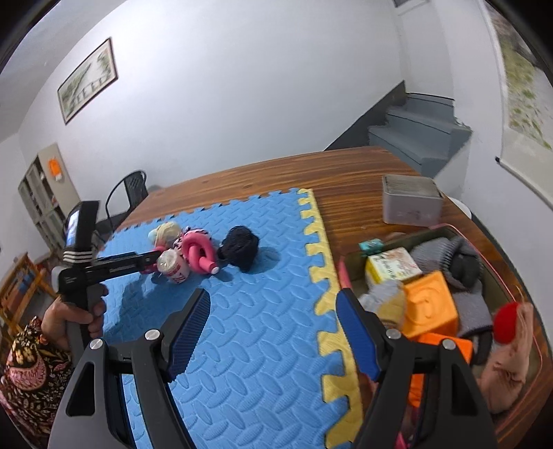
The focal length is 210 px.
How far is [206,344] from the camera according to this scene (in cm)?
20.5

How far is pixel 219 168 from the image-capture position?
1972mm

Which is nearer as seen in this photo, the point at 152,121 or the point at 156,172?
the point at 152,121

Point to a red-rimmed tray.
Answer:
[533,362]

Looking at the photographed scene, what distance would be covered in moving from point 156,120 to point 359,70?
1.96 m

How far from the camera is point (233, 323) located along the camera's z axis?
22.3 cm

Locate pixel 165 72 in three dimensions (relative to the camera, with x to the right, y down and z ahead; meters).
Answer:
(-0.987, -1.512, 1.340)

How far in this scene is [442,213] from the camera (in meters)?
0.32

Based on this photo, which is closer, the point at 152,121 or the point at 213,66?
the point at 213,66

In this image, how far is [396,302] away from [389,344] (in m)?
0.09

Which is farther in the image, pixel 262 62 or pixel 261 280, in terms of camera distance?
pixel 262 62

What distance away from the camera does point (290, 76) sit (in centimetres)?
142.3

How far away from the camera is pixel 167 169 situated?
77.29 inches

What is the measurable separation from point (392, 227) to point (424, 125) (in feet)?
4.40

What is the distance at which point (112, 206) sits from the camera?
2.21m

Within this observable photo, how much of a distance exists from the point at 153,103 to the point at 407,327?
231.6 cm

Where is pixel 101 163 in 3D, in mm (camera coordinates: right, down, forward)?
(-2109, -892, 1867)

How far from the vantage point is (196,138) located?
1780 mm
